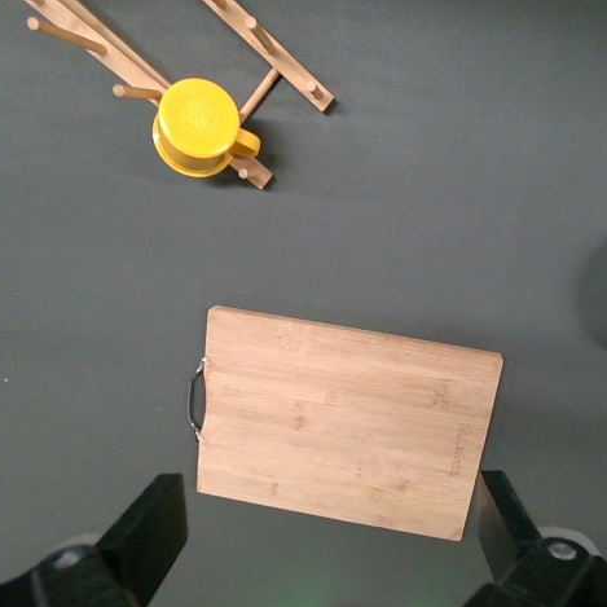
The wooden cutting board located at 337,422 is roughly 32.6 cm across.
